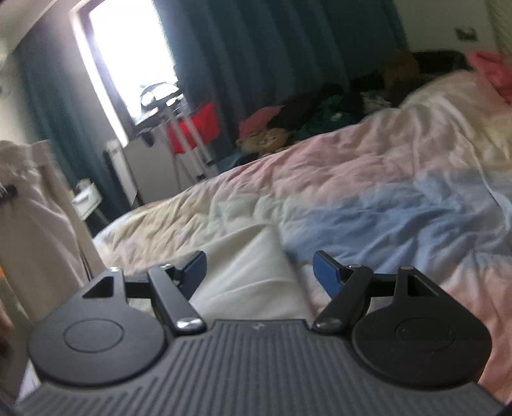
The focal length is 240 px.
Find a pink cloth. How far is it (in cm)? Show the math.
Location: (256, 123)
Edge pixels: (239, 134), (282, 106)
Span in pixels = √((282 - 239)² + (134 - 106)²) = 51 px
Real span ≈ 32.4 cm
Distance = focal length · real span / span in pixels = 240 · 32.4 / 51 = 152.5 cm
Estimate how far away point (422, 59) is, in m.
1.021
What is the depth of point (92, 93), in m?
1.498
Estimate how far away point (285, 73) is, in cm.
142.0
